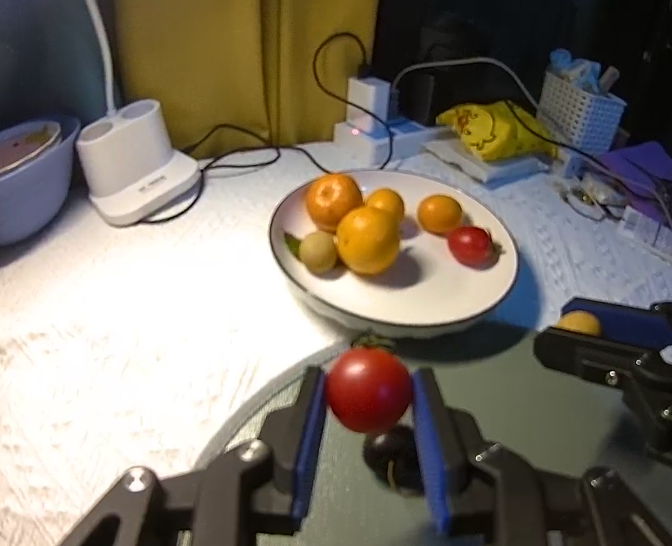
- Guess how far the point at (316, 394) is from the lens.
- Close to 10.5 cm.
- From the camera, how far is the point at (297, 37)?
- The depth is 34.0 cm.
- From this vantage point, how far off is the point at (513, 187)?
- I'd say 38.5 cm.
